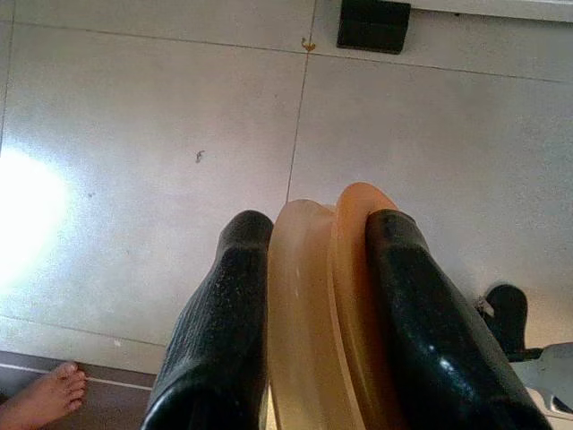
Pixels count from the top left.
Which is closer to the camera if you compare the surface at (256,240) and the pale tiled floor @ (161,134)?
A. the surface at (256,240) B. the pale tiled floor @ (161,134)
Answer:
A
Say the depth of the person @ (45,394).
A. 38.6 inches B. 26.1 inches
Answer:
B
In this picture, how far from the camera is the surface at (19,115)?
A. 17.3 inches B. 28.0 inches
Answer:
B
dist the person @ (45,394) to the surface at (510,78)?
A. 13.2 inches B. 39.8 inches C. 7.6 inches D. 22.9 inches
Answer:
B
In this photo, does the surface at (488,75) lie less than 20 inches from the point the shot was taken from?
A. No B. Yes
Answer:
A
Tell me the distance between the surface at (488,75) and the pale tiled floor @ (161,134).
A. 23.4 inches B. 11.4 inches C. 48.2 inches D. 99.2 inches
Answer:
A
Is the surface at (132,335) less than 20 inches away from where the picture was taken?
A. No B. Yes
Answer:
A
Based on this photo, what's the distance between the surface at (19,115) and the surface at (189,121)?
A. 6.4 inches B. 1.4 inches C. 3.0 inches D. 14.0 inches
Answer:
D
